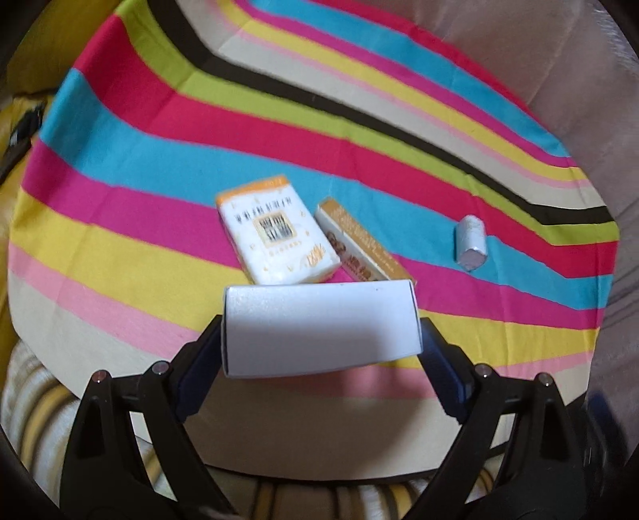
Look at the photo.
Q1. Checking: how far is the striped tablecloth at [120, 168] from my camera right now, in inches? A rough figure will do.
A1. 6 in

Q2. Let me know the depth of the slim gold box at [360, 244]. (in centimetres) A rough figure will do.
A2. 15 cm

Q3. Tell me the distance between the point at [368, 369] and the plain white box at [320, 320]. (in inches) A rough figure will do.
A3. 3 in

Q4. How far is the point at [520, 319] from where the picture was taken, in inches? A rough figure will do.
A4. 8 in

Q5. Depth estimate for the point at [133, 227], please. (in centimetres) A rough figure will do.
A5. 14 cm

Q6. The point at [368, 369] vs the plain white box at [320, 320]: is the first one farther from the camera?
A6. Yes

